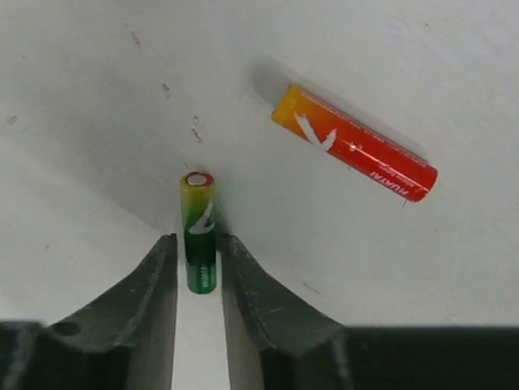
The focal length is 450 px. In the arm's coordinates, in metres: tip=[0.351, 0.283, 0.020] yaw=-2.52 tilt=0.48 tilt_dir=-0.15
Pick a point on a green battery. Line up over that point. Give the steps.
Green battery: pixel (200, 205)
Going straight down, the gripper lands at: (201, 247)
Error right in the picture ≈ 0.001 m
Error up in the picture ≈ 0.018 m
Picture right, in the arm's axes = (cos(yaw), sin(yaw)) = (cos(-2.52), sin(-2.52)) = (-0.813, -0.582)
Picture up, in the arm's axes = (-sin(yaw), cos(yaw)) = (0.582, -0.813)
Move = error right × picture right + error up × picture up = 0.001 × (-0.813, -0.582) + 0.018 × (0.582, -0.813) = (0.010, -0.015) m
Target = tip + move = (0.351, 0.283) + (0.010, -0.015) = (0.361, 0.268) m
Distance to move = √(0.010² + (-0.015)²) = 0.018 m
Lined up before moving (within 0.02 m)? 0.018 < 0.02, so yes
